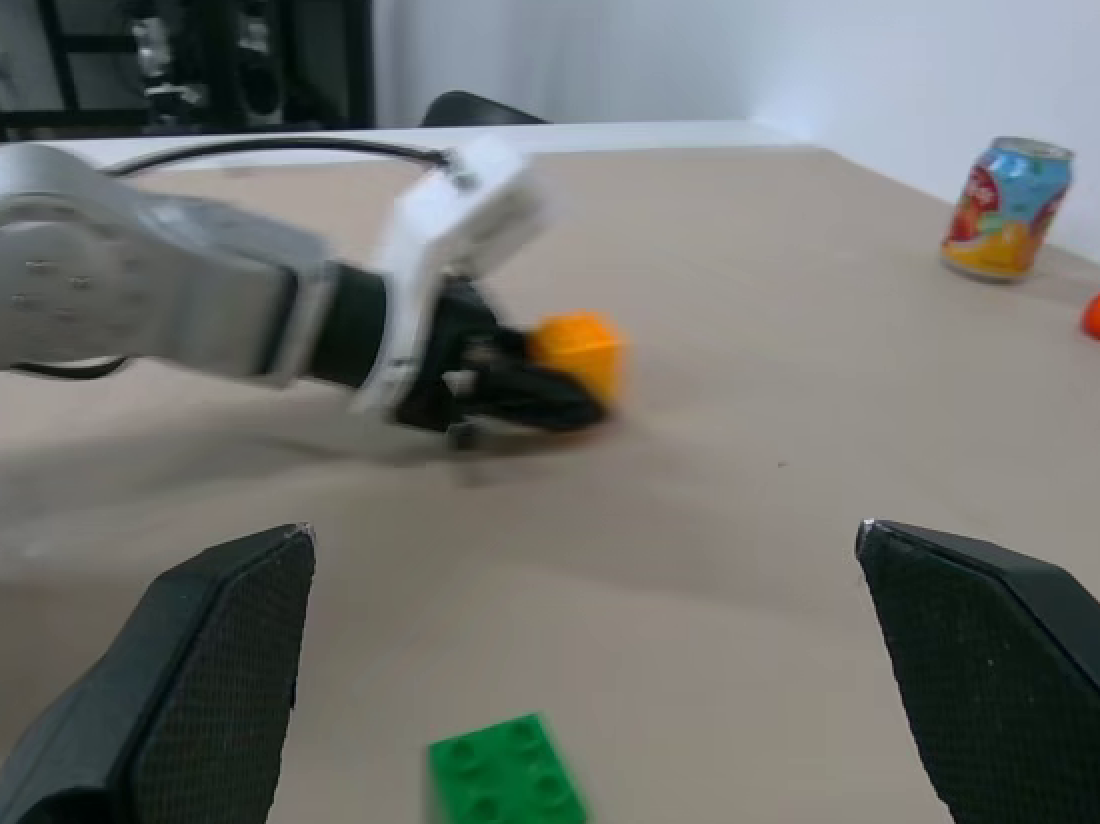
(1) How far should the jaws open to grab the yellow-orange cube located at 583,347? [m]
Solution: approximately 0.042 metres
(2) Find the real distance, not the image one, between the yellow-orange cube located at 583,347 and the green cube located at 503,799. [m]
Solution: approximately 0.217 metres
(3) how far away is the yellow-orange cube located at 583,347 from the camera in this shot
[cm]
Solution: approximately 35.1 centimetres
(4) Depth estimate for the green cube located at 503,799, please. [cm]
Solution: approximately 17.9 centimetres
